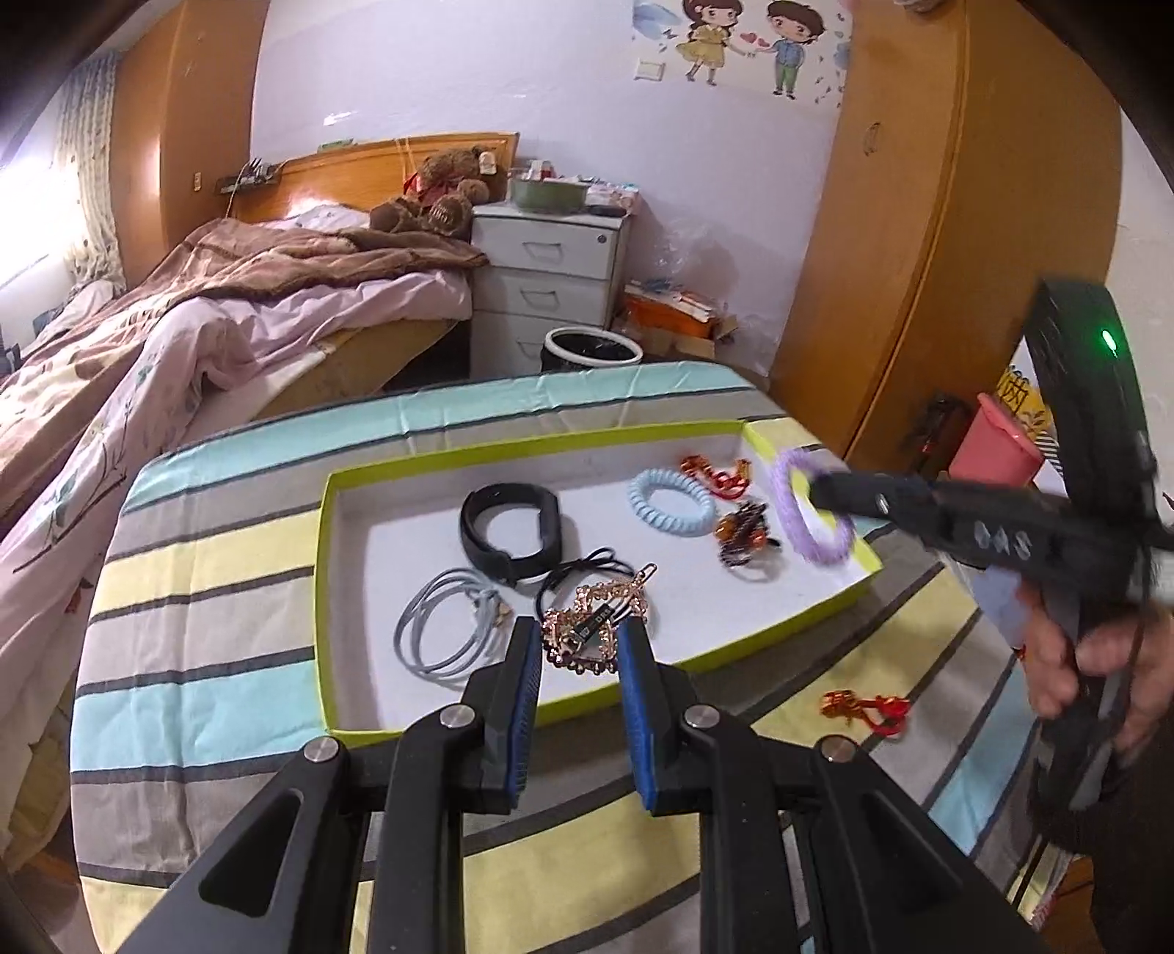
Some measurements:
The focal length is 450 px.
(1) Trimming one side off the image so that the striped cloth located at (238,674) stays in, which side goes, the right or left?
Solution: Right.
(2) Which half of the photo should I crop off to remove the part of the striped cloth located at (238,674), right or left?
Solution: Left.
